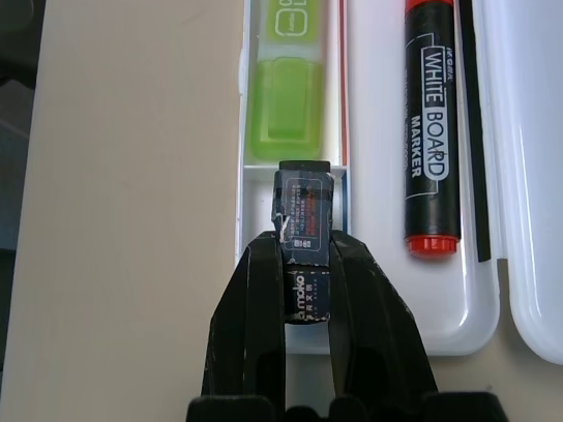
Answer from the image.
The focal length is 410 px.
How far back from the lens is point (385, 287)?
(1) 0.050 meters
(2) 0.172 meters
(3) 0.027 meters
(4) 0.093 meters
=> 4
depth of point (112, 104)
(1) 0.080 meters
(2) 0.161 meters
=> 2
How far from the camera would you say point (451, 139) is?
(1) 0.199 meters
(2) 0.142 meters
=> 2
